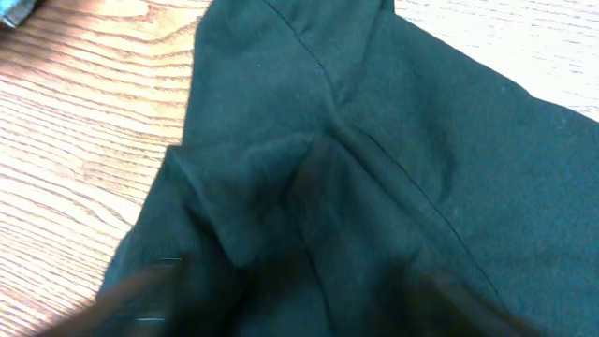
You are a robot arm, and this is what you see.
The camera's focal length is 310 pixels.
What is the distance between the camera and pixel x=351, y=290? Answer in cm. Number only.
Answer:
14.4
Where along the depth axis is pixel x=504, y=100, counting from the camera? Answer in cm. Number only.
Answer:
15.1
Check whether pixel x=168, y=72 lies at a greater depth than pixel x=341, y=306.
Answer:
Yes
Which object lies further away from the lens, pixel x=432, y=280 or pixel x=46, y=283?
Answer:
pixel x=46, y=283
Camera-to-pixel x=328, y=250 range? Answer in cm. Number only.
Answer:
15.0
